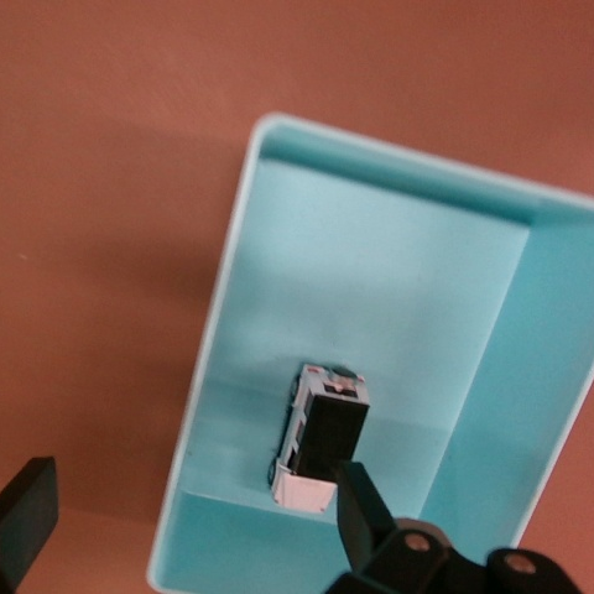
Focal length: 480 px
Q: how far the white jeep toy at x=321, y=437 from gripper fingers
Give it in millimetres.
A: Around 208 mm to the white jeep toy at x=321, y=437.
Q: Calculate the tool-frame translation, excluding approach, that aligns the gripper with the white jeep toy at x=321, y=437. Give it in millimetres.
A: The in-plane displacement from the gripper axis to the white jeep toy at x=321, y=437 amounts to 77 mm right and 64 mm down.
